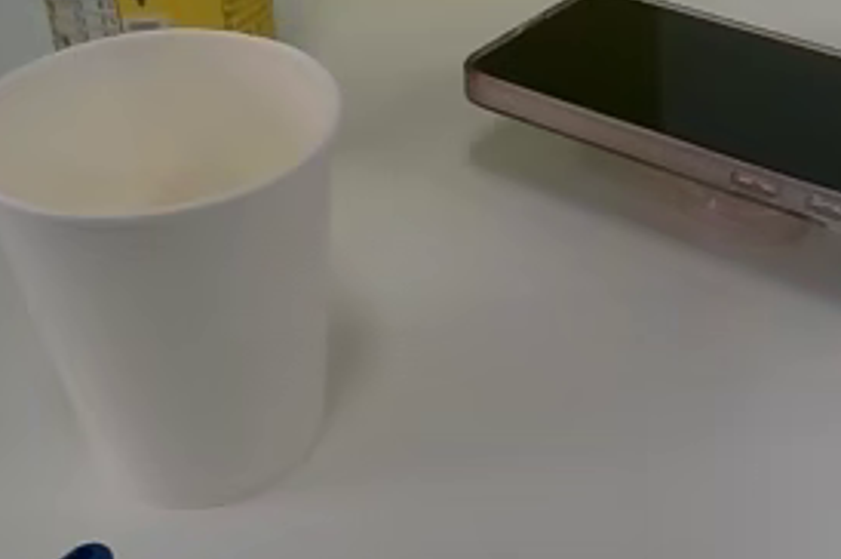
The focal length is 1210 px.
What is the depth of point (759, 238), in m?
0.35
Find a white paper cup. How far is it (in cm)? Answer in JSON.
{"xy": [170, 238], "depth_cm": 20.5}
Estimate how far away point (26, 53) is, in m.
0.43
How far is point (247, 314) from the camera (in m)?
0.23
